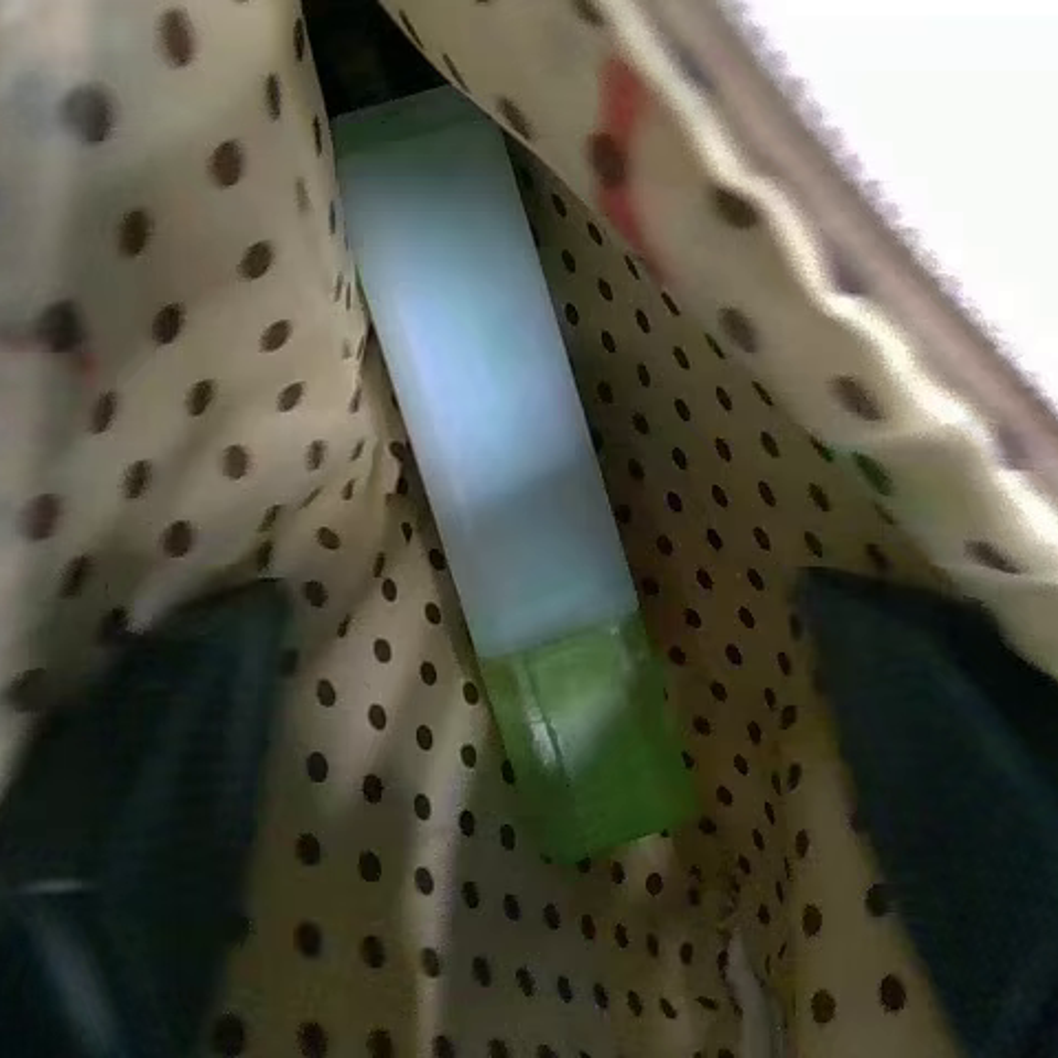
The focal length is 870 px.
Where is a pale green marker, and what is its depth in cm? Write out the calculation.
Location: (474, 463)
Edge pixels: (429, 496), (593, 448)
Size in the image = √((593 - 429)² + (496 - 448)²) = 171 px
True size ≈ 2.6 cm
Distance = focal length · true size / size in the image = 870 · 2.6 / 171 = 13.2 cm
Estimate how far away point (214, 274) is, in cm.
7.6
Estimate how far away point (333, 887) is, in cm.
10.2
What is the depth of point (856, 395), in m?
0.062
